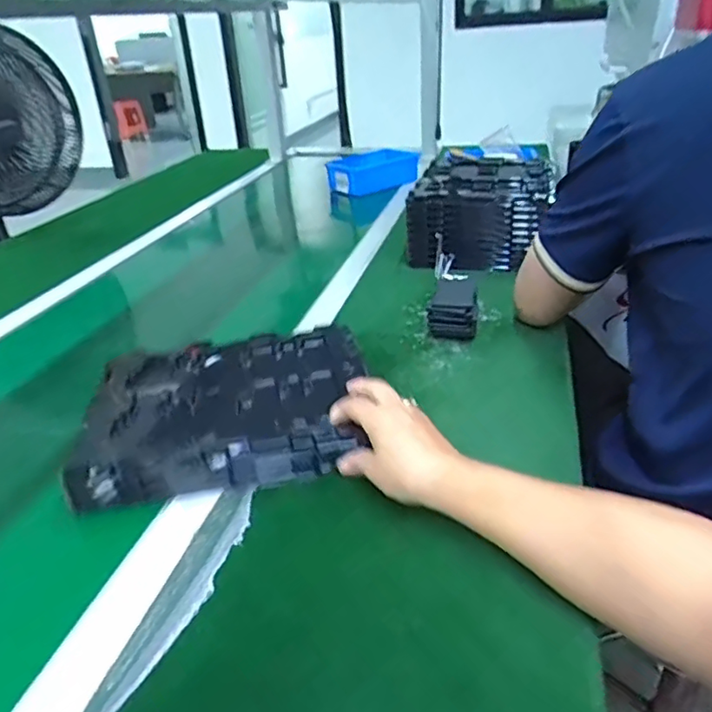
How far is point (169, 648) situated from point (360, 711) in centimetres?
13.2

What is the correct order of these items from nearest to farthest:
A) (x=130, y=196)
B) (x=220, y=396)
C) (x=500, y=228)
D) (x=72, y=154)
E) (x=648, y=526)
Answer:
(x=648, y=526) → (x=220, y=396) → (x=500, y=228) → (x=72, y=154) → (x=130, y=196)

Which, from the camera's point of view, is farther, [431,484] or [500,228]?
[500,228]

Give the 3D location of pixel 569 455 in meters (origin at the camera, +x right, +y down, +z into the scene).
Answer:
(0.190, 0.089, 0.535)

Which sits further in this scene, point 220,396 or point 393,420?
point 220,396

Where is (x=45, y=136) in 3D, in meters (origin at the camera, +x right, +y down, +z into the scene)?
(-0.654, -0.462, 1.265)

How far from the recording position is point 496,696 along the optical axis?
35.2 centimetres

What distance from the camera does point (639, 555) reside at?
37.0 centimetres

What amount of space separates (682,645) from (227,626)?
282mm

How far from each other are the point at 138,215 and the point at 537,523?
1.748 metres

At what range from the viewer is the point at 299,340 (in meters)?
0.691

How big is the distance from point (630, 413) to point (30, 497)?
0.566 m

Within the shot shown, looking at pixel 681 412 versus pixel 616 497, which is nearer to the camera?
pixel 616 497

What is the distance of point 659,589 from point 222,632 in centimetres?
27.7

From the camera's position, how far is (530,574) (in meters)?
0.416

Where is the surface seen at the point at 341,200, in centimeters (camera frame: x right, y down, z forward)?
(-3.4, -37.2, 143.4)

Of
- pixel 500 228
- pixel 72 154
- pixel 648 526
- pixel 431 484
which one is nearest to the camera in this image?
pixel 648 526

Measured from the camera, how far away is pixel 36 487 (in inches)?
21.09

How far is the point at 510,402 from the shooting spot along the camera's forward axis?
598mm

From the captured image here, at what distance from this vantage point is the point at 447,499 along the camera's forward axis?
1.452 feet

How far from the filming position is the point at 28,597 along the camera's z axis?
0.488 m

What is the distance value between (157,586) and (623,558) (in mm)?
324

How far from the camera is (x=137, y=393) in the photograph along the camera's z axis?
61.4cm
